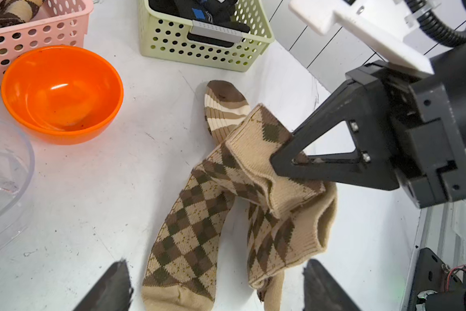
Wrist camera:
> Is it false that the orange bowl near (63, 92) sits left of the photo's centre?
No.
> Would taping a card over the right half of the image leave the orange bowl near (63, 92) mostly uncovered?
Yes.
